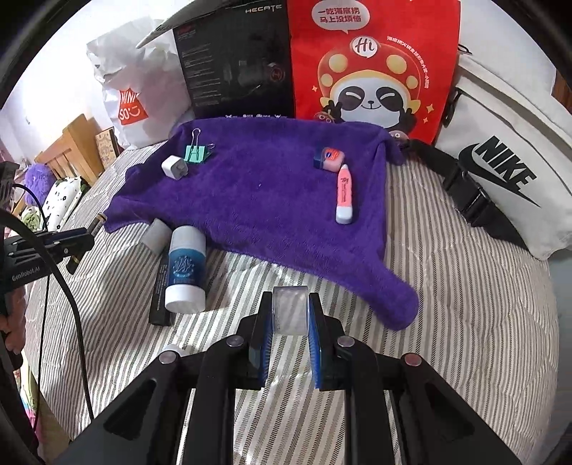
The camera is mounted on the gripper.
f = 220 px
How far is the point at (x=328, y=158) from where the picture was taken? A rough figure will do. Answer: 25 cm.
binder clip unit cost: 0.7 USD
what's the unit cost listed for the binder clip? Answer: The binder clip is listed at 0.7 USD each.
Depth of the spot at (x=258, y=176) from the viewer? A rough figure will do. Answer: 27 cm.
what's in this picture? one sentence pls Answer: A black gripper holds a small clear block over a striped padded surface with a purple cloth, a bottle and other small items on it, with bags and a black box behind and another gripper at the left.
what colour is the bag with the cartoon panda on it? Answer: Red.
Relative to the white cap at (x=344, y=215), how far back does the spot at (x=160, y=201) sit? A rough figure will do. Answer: 5 cm.
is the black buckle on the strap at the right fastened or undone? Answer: It looks fastened.
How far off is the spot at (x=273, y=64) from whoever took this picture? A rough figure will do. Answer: 25 cm.
